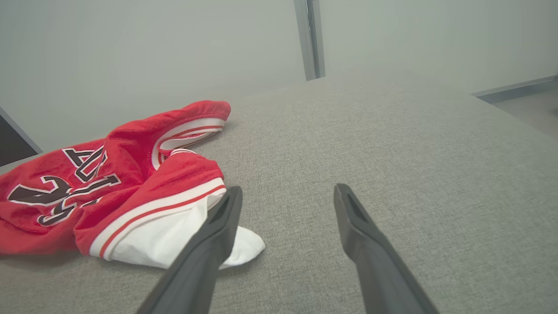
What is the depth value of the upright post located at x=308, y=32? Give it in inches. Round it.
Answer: 27 in.
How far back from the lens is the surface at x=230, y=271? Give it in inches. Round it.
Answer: 6 in.
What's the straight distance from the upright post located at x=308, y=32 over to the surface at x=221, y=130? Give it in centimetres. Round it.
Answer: 51 cm.
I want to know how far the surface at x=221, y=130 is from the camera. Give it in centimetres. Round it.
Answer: 32 cm.
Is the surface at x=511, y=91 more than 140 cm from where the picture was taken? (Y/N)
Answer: N.
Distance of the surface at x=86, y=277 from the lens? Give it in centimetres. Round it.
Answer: 18 cm.
